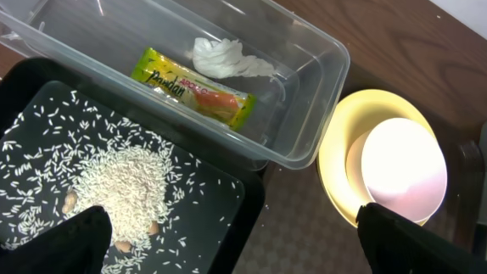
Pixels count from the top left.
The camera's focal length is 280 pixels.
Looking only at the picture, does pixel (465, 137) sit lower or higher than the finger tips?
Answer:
higher
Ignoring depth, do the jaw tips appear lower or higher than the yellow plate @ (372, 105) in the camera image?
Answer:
lower
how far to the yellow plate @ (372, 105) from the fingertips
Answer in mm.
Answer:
338 mm
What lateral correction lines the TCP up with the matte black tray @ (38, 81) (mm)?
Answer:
left by 200 mm
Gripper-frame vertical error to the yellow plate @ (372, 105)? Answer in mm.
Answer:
down by 71 mm
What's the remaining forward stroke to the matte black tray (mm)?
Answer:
200 mm
